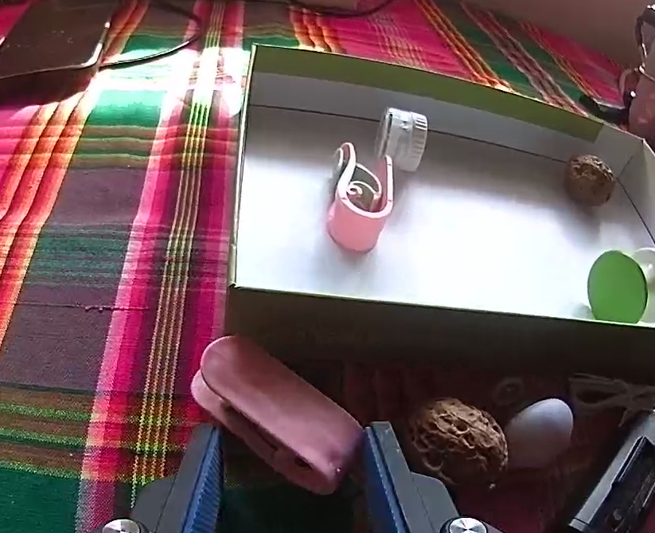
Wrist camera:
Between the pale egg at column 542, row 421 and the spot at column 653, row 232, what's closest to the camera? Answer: The pale egg at column 542, row 421, I think.
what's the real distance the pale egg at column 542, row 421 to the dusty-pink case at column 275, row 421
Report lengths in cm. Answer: Straight line: 7.7 cm.
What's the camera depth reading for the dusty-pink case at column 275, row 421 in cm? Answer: The depth is 11.4 cm.
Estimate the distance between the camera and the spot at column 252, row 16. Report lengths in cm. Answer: Approximately 32.8 cm.
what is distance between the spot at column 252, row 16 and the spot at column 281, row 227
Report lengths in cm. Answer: Looks like 22.7 cm.
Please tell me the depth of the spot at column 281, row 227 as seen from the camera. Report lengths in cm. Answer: 18.4 cm from the camera.
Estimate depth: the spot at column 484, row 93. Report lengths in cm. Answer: The spot at column 484, row 93 sits about 23.5 cm away.
